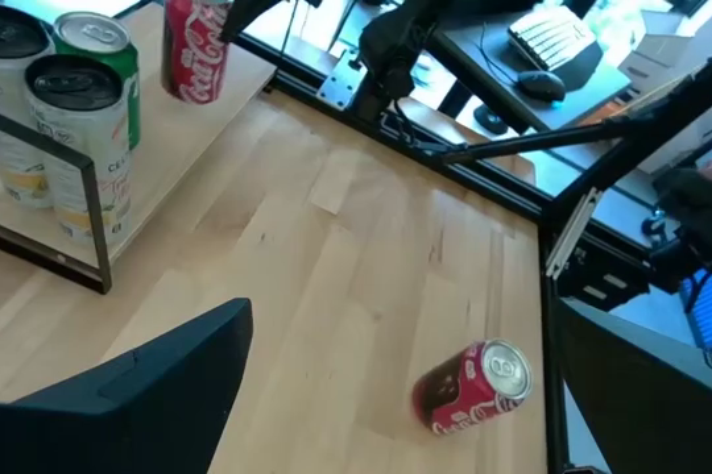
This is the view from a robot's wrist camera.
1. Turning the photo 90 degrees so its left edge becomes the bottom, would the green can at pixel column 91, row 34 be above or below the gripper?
below
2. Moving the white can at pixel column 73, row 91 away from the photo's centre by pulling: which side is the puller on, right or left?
left
